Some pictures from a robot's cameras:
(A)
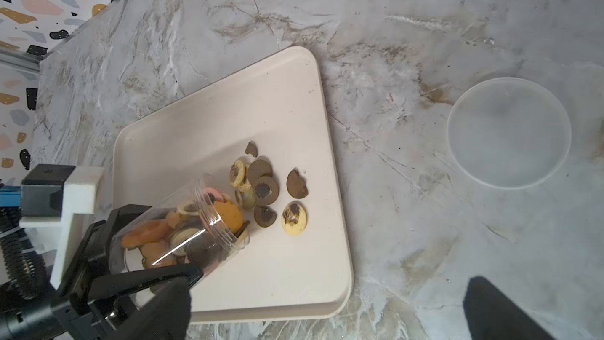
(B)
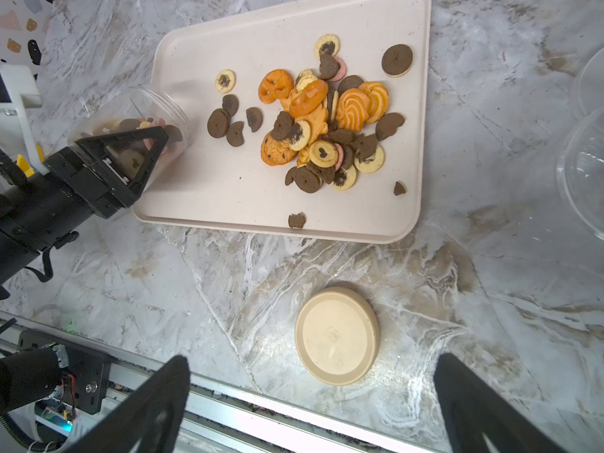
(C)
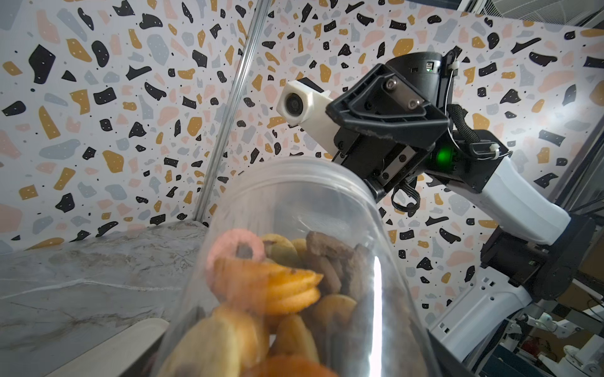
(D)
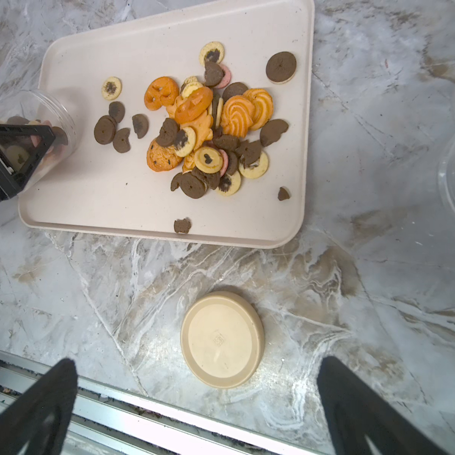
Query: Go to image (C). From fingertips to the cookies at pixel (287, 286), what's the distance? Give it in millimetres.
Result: 51
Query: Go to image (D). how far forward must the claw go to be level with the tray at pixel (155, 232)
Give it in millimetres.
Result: 203
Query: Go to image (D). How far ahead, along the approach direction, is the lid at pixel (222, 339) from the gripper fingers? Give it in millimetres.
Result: 113
